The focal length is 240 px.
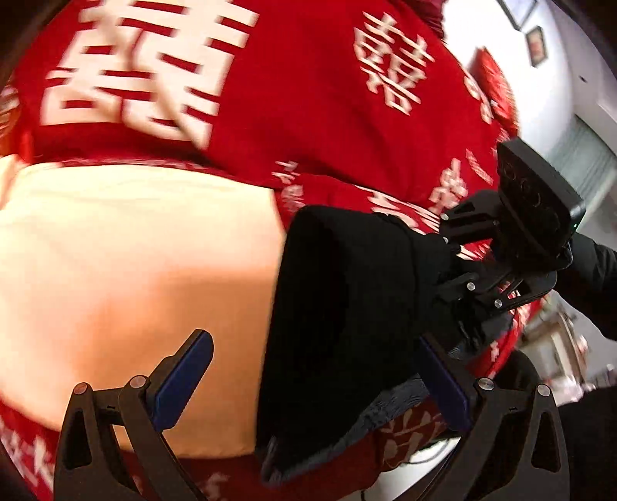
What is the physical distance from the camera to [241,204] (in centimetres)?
31.6

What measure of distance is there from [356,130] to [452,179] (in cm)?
43.0

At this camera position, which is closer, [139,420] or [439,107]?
[139,420]

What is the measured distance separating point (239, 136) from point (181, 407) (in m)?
0.398

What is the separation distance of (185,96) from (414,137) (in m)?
0.525

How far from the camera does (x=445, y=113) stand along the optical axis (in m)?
0.522

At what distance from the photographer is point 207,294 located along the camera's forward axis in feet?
0.684

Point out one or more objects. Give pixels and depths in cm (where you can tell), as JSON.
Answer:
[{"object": "red blanket", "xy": [316, 100], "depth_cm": 37.8}, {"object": "black pants", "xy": [339, 316]}, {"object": "cream cloth", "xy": [134, 270], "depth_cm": 17.5}]

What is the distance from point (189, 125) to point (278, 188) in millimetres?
208

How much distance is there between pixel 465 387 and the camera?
64mm

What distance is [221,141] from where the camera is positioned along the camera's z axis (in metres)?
0.339

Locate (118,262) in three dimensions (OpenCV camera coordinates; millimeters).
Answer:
(-178, -1, 168)

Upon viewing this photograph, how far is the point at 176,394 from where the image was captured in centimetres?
6.9

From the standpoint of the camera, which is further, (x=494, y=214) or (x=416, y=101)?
(x=416, y=101)

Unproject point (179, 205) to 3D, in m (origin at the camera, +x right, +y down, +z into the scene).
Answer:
(-0.158, -0.069, 0.252)

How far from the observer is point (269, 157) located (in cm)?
41.3

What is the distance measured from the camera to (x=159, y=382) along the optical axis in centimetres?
6.4
